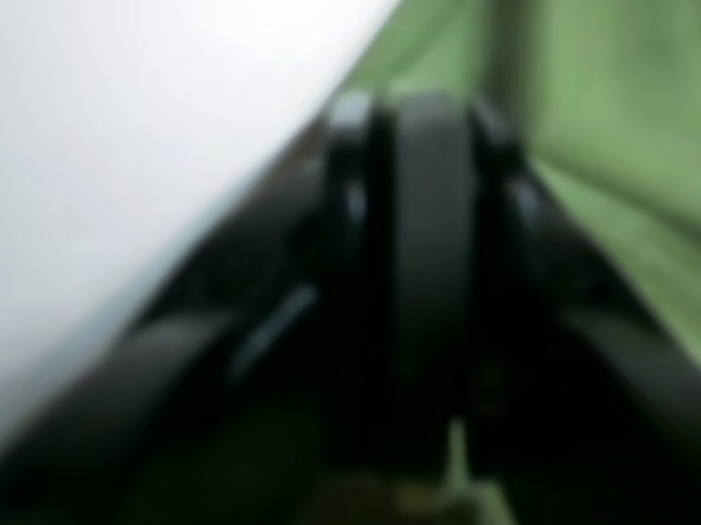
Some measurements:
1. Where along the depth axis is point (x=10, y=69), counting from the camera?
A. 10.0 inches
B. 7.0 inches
B. 7.0 inches
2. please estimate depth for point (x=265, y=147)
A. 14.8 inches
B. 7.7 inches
B. 7.7 inches
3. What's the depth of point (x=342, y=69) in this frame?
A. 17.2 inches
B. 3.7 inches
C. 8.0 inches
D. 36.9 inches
C. 8.0 inches
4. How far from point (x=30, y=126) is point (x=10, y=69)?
0.5 inches.
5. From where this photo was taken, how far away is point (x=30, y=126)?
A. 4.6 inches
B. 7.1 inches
B. 7.1 inches
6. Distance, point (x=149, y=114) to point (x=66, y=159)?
0.8 inches.
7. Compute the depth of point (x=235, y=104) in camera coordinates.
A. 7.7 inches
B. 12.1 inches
A. 7.7 inches
